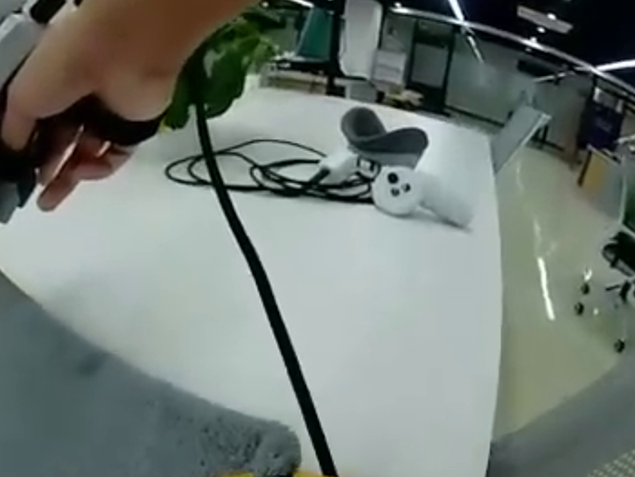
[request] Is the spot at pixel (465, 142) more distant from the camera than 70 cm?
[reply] yes
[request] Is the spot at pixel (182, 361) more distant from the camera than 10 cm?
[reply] yes
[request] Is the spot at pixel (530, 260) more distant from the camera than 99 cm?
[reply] yes
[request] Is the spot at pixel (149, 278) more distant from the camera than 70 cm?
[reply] no
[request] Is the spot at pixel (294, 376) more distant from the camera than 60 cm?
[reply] no
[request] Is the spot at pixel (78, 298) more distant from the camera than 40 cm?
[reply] no
